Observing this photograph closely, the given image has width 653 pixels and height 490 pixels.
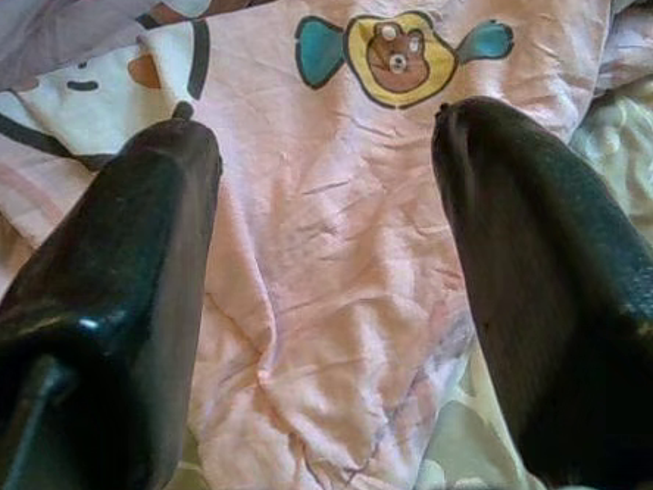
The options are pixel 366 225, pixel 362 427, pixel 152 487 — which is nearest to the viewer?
pixel 152 487

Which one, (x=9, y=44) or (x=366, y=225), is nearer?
(x=366, y=225)

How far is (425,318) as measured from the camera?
0.30m

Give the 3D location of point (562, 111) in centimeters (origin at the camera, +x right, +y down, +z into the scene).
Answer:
(13.3, -7.6, 32.9)

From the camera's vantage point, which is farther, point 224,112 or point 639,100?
point 639,100

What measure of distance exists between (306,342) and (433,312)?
0.07m

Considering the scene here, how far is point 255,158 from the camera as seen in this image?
1.129 feet

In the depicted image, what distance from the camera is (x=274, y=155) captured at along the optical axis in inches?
13.70

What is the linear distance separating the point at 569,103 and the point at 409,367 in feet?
0.57

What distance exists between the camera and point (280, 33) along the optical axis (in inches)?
14.84

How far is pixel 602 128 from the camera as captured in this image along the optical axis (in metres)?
0.40

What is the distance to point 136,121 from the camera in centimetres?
33.6

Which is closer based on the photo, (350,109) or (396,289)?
(396,289)

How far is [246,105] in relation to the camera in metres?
0.35

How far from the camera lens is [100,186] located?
6.8 cm

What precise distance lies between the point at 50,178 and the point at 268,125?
0.415ft

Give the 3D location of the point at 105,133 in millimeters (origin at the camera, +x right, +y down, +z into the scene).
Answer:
(-127, -64, 330)

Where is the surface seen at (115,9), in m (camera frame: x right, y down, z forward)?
(-0.140, -0.155, 0.378)

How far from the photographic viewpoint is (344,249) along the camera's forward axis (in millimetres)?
328

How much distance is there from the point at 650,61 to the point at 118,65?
350 millimetres

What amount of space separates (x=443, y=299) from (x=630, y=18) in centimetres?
25.1

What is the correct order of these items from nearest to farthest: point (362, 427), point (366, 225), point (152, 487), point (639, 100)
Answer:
1. point (152, 487)
2. point (362, 427)
3. point (366, 225)
4. point (639, 100)

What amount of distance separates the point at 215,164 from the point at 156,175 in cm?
2.4
